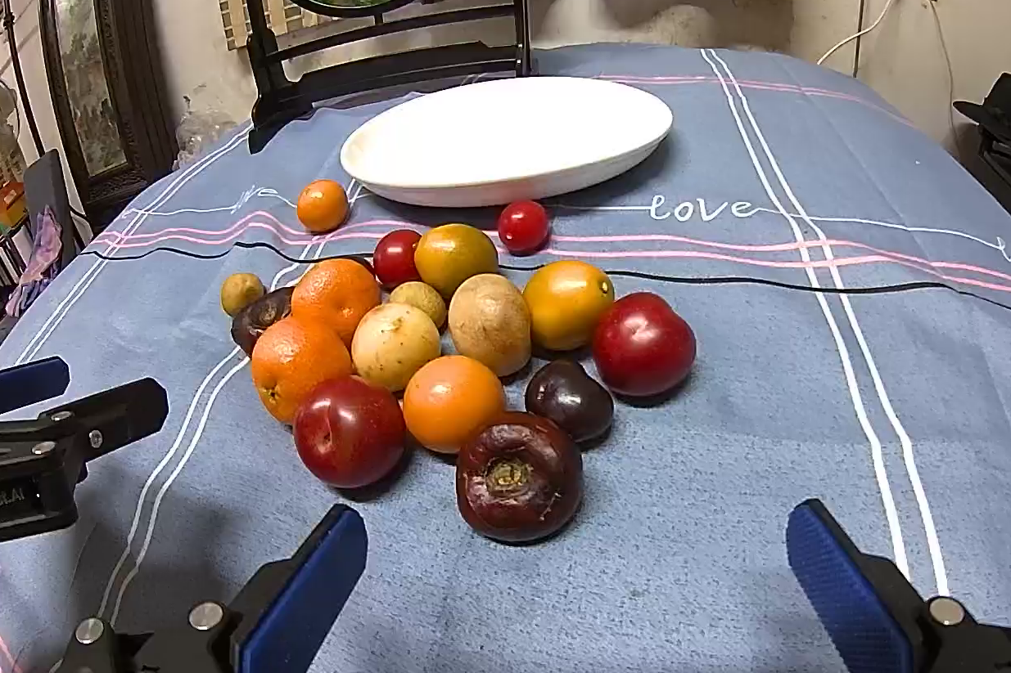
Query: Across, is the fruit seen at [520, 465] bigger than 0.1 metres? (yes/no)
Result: No
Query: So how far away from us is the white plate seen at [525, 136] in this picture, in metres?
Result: 0.391 metres
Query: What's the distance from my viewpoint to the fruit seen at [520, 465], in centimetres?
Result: 15.2 centimetres
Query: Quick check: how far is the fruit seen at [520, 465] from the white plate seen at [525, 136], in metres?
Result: 0.326 metres
